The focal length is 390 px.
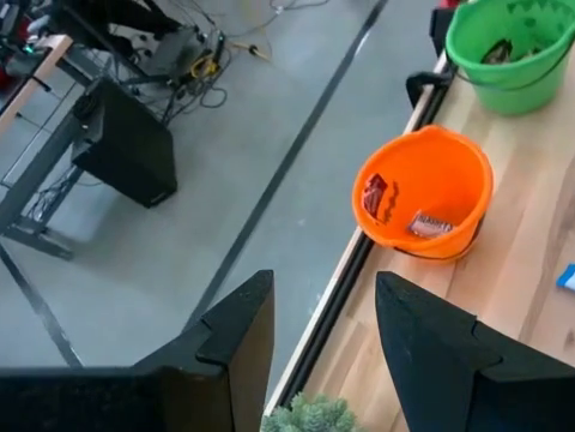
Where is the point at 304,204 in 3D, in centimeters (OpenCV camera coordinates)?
(8.3, -5.4, 185.7)

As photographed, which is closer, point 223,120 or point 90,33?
point 223,120

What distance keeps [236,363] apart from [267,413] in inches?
22.17

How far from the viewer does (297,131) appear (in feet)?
7.00

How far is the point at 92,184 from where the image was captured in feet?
10.07

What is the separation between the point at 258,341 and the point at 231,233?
1978 mm

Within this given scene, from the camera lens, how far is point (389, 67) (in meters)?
1.99

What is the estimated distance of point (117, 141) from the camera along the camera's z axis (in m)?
2.14

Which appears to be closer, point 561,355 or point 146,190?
point 561,355

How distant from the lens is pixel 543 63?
475 millimetres

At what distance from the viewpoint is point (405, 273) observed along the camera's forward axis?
56.9 cm

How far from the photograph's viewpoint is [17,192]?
7.824ft

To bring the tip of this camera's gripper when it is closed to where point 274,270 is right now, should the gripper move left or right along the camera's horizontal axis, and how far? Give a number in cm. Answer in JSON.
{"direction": "left", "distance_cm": 6.8}

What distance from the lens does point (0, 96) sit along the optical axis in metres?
2.38

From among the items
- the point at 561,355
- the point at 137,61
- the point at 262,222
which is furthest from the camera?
the point at 137,61

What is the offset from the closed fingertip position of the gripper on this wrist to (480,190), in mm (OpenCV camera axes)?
(225, -51, 361)

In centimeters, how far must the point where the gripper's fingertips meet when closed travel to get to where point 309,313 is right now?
150.3

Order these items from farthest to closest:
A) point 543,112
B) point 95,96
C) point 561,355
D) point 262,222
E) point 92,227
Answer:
point 92,227 → point 95,96 → point 262,222 → point 543,112 → point 561,355

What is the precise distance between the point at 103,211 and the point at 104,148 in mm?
897

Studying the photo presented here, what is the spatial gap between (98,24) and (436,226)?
10.446 feet

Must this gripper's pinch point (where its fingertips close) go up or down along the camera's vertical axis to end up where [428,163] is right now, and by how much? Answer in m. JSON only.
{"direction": "up", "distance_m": 0.092}

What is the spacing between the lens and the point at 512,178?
55.2cm

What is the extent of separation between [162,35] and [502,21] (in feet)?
10.95

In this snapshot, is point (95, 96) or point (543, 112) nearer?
point (543, 112)

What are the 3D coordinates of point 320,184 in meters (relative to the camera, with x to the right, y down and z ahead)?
(0.158, -0.152, 1.868)

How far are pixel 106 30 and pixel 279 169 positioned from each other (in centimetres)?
198.9

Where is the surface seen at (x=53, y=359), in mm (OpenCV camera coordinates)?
(-1414, 865, 2328)
